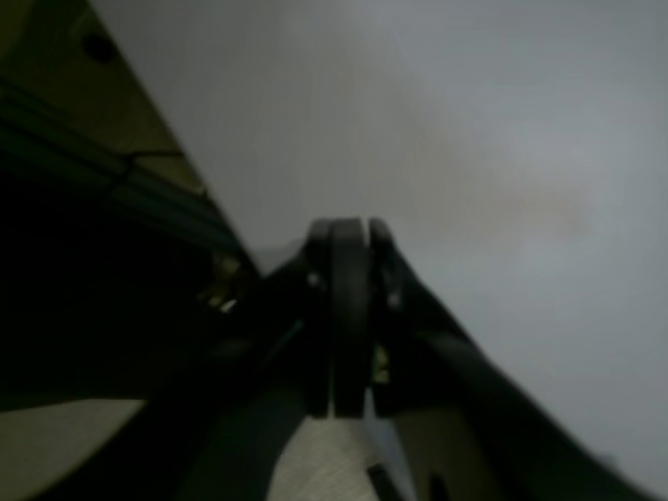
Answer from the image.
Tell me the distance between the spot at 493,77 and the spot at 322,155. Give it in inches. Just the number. 2.6
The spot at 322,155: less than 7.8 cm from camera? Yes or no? No
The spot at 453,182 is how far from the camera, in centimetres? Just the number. 15.6
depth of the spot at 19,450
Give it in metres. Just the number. 1.219
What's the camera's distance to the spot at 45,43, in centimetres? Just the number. 150.7
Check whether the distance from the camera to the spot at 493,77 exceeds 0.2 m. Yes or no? No
